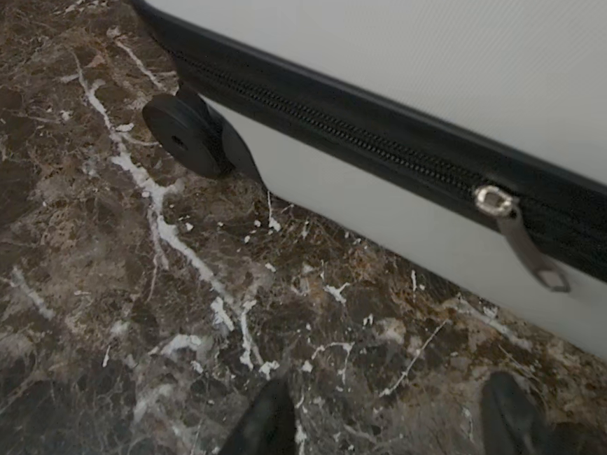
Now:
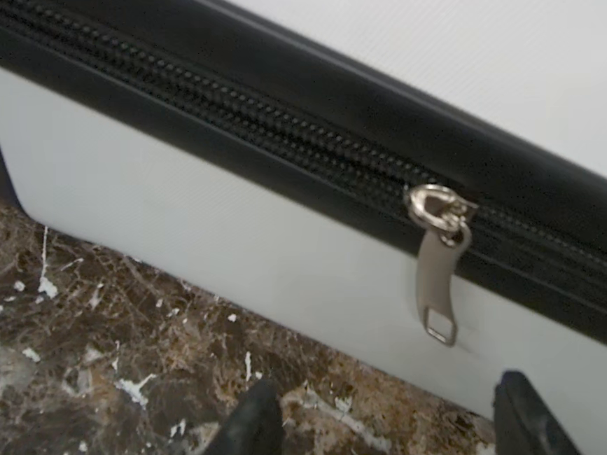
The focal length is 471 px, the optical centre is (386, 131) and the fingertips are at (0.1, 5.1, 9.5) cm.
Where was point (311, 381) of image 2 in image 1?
[463, 293]
